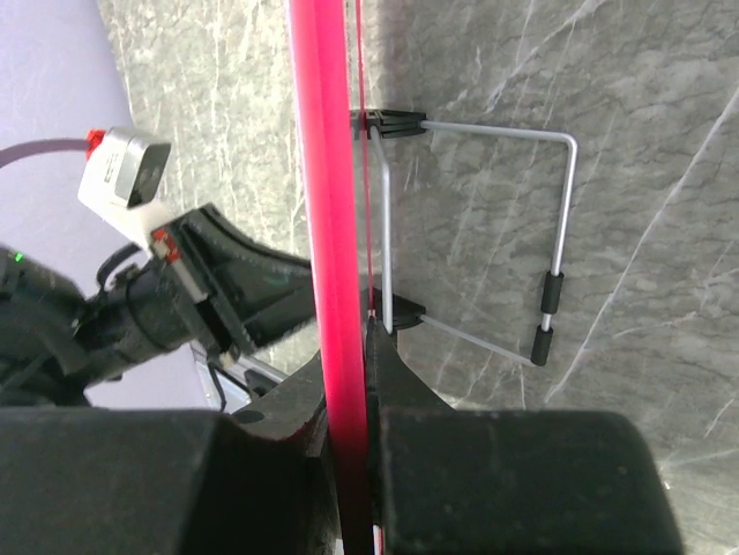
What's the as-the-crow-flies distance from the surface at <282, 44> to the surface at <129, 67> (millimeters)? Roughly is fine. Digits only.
333
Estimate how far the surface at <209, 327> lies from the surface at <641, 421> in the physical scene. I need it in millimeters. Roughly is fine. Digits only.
272
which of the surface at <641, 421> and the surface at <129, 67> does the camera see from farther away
surface at <129, 67>
